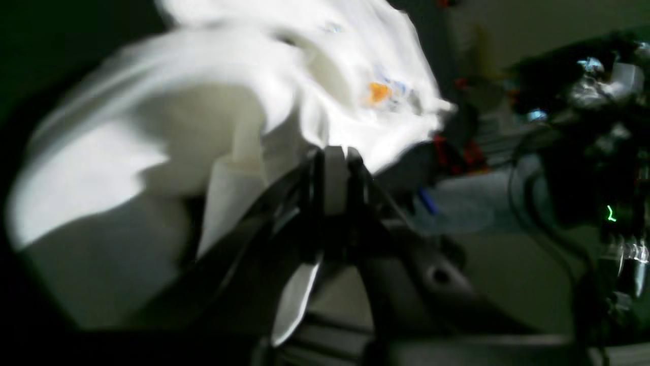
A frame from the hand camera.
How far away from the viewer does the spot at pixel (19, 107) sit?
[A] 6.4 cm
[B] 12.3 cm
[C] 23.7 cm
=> [B]
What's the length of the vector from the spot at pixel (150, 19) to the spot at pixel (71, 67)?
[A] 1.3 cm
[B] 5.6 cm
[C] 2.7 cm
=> [B]
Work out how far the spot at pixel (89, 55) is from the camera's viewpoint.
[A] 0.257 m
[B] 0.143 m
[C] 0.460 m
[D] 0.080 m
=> [B]
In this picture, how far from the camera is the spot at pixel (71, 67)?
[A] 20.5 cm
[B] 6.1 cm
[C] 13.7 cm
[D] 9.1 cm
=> [C]
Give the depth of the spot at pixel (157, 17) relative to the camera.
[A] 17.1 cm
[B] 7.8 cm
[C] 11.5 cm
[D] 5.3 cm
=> [A]
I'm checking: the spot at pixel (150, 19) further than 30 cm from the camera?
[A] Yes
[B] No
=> [B]
